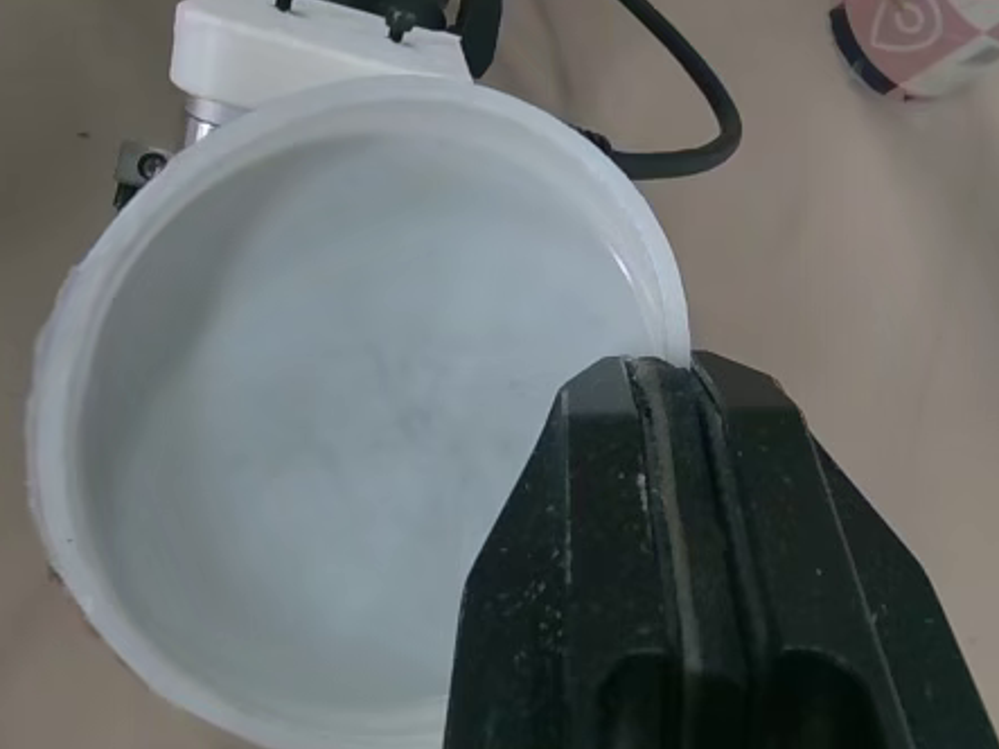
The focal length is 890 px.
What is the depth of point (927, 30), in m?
0.320
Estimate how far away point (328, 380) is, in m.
0.105
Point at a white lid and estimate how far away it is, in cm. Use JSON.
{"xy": [307, 353], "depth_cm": 10.4}
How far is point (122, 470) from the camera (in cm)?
9.2
